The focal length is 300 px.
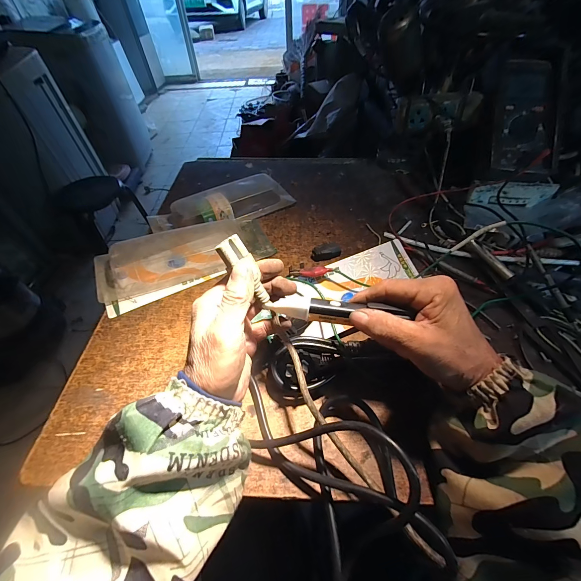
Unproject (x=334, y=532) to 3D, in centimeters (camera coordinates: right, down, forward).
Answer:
(3.6, 19.9, 24.5)

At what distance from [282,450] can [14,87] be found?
1.746 m

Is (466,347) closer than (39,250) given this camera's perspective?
Yes

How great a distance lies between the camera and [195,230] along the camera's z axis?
44.3 cm

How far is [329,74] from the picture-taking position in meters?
2.004

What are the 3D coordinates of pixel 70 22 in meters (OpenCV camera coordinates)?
(-1.362, -1.657, 1.844)

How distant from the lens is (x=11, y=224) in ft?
4.715

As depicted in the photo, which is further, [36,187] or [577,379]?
[36,187]

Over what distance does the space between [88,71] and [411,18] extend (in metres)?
2.030

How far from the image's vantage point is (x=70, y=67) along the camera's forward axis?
1573 millimetres

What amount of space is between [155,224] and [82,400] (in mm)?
283

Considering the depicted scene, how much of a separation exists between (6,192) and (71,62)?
0.803 metres

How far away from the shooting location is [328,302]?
275 millimetres

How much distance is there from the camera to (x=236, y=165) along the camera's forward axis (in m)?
0.633

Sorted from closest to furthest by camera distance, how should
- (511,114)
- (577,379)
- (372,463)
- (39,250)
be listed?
1. (372,463)
2. (577,379)
3. (511,114)
4. (39,250)

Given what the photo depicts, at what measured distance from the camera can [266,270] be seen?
289 mm

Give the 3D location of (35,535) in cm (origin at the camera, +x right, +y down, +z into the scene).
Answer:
(-18.8, 18.1, 22.0)

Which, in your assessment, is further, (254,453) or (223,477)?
(254,453)

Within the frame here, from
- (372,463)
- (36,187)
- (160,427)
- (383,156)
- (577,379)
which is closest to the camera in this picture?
(160,427)

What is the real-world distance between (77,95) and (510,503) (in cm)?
231.6

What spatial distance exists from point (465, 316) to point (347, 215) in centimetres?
32.7

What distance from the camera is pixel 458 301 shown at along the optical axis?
9.53 inches

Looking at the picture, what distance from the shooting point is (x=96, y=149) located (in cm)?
178.7
